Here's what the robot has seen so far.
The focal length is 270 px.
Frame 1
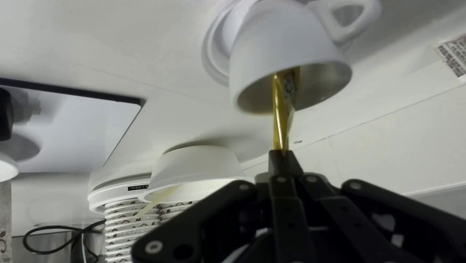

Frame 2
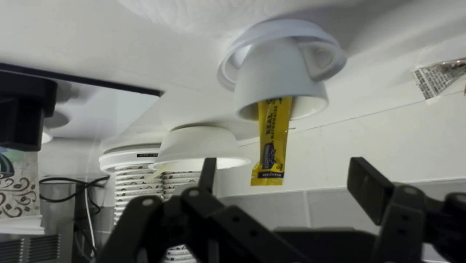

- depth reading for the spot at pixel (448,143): 12.9 in
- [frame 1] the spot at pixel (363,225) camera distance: 3.5 in
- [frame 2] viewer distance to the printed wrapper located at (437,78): 9.6 in
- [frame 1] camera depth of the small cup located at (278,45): 4.6 in
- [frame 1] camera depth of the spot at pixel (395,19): 7.0 in
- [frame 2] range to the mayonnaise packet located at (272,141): 7.2 in
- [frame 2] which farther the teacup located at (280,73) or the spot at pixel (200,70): the spot at pixel (200,70)
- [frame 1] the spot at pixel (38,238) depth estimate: 36.8 in
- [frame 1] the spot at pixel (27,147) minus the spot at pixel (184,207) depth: -8.2 in
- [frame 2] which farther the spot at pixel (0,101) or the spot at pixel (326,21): the spot at pixel (0,101)
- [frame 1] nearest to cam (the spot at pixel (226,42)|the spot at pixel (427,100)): the spot at pixel (226,42)
